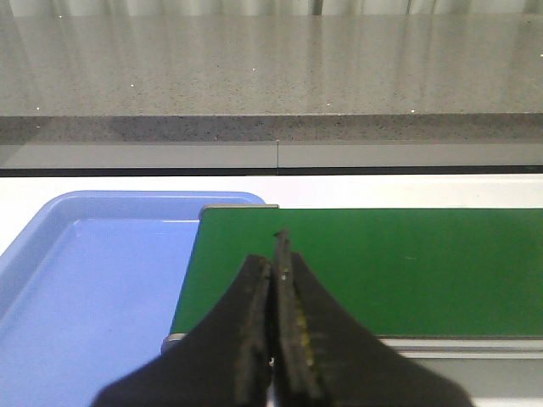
1. Could you work out the distance between the green conveyor belt seen at <408, 263> and the blue tray seen at <76, 281>? Use m.
0.324
2. Could you work out the distance between the point at <356, 147> and the point at <478, 155>? Use m.
0.166
3. Could you work out the distance between the point at <337, 229> and the point at <387, 155>? Use m.
0.227
4. Could you work out the distance between the point at <183, 167> and the point at <198, 270>? Use m.
0.275
5. Could you check which is nearer to the camera, the green conveyor belt seen at <408, 263> or the point at <387, 155>?
green conveyor belt seen at <408, 263>
6. Depth reading at the blue tray seen at <76, 281>? Use m.
0.427
